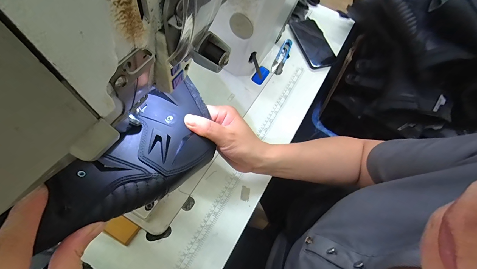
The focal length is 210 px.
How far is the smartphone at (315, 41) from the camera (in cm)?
58.4
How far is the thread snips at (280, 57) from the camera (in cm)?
55.6
